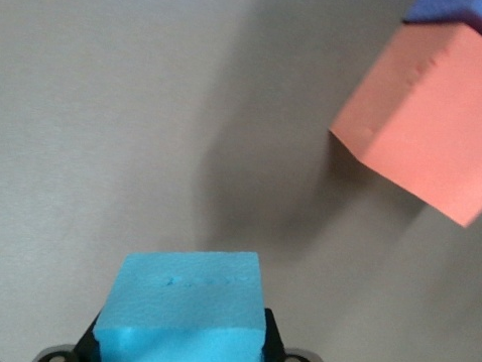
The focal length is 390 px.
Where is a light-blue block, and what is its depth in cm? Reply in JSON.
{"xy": [179, 331], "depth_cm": 13.4}
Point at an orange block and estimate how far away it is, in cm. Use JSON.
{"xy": [437, 117], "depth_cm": 15.6}
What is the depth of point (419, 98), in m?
0.15
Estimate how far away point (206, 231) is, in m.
0.24
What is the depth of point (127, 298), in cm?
15.0
